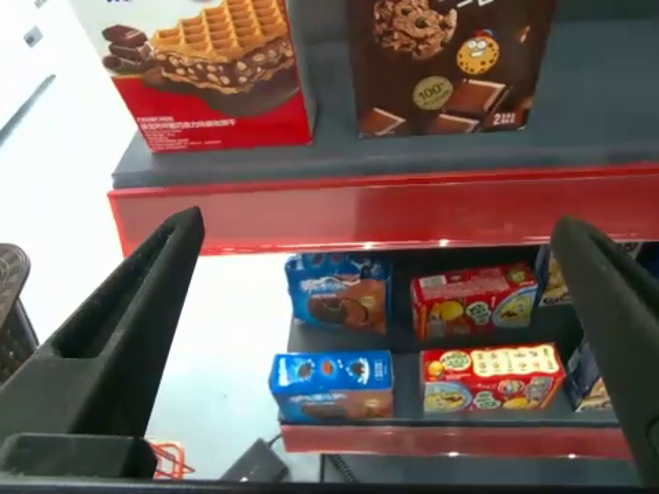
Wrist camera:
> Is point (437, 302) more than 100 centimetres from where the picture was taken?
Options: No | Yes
No
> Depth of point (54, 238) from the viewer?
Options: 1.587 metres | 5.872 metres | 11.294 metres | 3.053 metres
1.587 metres
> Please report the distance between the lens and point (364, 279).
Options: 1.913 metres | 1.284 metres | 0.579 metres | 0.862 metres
0.579 metres
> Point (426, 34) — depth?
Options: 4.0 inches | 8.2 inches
8.2 inches
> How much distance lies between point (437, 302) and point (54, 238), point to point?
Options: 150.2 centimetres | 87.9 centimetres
150.2 centimetres
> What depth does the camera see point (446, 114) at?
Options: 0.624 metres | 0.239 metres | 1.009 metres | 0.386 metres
0.239 metres
